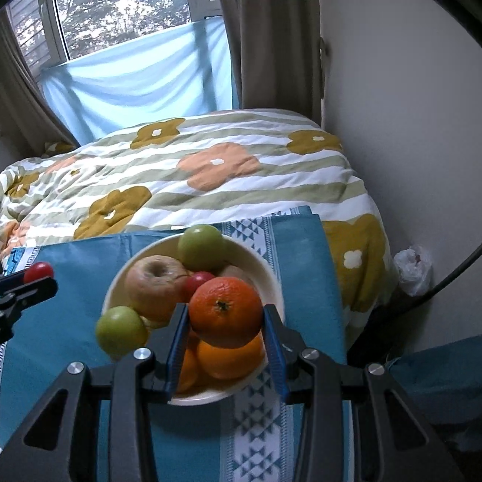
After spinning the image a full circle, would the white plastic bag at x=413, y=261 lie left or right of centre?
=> right
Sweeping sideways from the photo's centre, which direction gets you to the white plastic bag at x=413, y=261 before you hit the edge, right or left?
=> right
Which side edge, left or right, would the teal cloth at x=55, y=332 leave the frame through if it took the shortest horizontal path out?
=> left
